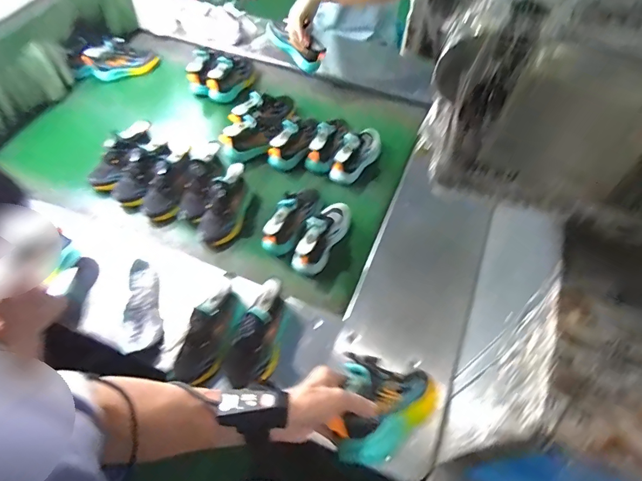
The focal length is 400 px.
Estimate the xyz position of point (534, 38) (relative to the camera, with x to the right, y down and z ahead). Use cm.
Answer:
(18.3, -17.3, 34.4)

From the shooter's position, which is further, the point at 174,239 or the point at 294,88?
the point at 294,88

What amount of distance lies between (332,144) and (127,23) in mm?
853

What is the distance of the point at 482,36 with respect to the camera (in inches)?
13.99

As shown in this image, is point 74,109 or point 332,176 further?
point 74,109

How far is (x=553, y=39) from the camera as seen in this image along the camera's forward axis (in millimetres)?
343

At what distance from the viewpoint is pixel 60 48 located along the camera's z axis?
1.18m

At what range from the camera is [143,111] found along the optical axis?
56.30 inches

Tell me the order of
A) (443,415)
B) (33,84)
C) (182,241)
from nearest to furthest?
(443,415), (182,241), (33,84)

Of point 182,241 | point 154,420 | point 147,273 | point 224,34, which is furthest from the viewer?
point 224,34

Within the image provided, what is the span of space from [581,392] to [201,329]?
61.5 centimetres

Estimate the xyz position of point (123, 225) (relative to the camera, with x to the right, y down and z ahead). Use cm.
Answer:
(-49.2, -3.7, 100.2)

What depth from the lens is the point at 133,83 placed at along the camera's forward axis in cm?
135.9

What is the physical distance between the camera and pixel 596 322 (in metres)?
0.43

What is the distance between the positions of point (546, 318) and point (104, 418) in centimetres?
45.8

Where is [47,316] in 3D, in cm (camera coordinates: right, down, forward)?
(-47.4, 13.1, 69.8)

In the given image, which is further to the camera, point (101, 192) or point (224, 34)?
point (224, 34)

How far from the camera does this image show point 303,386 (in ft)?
1.57

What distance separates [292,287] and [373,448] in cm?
48.9

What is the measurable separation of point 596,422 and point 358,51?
1.44 m

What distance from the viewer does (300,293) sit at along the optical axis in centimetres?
93.6

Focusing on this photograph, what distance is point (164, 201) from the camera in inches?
40.64

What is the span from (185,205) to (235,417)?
73.2 centimetres
